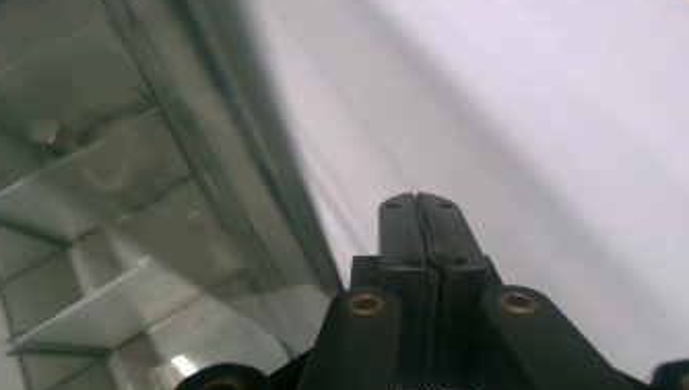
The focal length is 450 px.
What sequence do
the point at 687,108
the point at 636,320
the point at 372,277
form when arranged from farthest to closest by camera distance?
the point at 687,108 > the point at 636,320 > the point at 372,277

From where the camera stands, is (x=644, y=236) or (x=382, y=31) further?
(x=382, y=31)

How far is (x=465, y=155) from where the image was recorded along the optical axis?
0.580ft

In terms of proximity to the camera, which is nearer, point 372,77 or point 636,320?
point 636,320

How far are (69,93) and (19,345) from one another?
0.105 metres

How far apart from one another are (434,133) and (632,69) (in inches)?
3.49

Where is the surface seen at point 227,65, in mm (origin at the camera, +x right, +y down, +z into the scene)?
(-52, -59, 208)

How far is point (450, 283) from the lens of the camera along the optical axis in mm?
76

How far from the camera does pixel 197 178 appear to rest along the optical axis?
0.625 feet

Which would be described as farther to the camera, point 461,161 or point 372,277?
point 461,161

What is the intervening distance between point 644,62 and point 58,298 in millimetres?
254

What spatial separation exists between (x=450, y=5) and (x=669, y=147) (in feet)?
0.365

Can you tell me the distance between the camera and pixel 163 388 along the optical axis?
159mm

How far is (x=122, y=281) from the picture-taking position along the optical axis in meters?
0.132

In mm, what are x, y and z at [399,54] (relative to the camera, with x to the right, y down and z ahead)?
(25, -62, 199)

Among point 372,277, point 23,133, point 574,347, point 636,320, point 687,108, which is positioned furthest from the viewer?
point 23,133

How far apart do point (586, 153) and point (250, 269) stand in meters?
0.138

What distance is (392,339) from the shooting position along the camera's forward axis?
0.062 meters

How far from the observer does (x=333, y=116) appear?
0.192 m

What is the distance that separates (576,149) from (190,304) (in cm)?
15.9

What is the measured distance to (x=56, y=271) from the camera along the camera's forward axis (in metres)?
0.182

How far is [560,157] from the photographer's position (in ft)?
0.560

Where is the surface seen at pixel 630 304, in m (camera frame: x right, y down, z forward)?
(0.099, 0.038, 0.147)
